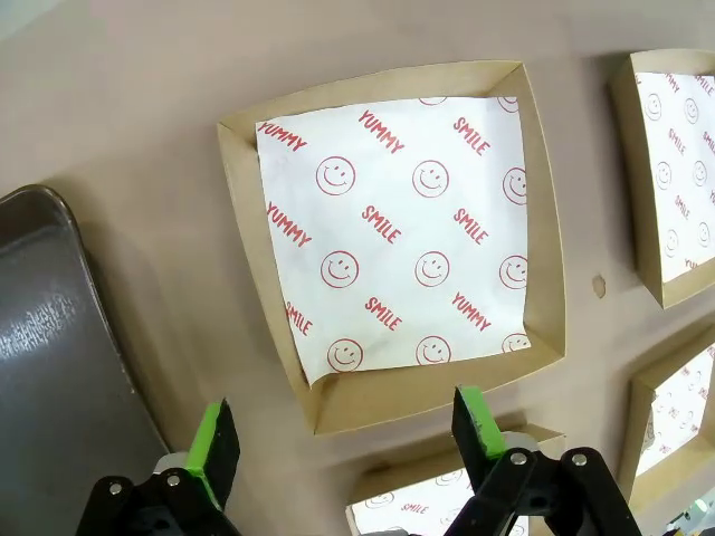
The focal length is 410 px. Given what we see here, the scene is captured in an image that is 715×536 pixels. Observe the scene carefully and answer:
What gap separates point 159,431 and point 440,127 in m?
0.22

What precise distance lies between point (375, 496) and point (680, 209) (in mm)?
261

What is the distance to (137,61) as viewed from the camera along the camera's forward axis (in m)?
0.16

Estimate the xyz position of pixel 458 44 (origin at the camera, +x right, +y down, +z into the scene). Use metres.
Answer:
(0.050, -0.112, 0.172)

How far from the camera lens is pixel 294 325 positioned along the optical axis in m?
0.19

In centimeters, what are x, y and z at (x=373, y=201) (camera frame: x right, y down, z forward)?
(0.8, -3.3, 18.5)

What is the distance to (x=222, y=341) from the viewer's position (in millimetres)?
192

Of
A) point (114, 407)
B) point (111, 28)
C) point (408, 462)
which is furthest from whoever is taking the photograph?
point (408, 462)

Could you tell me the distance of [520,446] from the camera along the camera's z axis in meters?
0.09

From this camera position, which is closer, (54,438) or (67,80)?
(67,80)

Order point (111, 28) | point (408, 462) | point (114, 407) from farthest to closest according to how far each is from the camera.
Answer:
point (408, 462) > point (114, 407) > point (111, 28)

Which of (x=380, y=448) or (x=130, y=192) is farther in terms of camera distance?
(x=380, y=448)

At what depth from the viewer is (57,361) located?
18.2cm

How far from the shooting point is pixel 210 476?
9.7cm

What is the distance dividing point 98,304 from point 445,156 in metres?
0.18

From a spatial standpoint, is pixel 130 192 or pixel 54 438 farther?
pixel 54 438

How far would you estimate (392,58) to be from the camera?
0.17 meters

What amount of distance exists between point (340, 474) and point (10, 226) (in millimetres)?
232

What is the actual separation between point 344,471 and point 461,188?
171 mm

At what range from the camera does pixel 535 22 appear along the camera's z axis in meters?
0.17

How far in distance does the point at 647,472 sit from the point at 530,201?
0.28 m

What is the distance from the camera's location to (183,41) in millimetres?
158

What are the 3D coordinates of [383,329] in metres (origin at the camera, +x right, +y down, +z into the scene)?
(0.014, 0.028, 0.200)
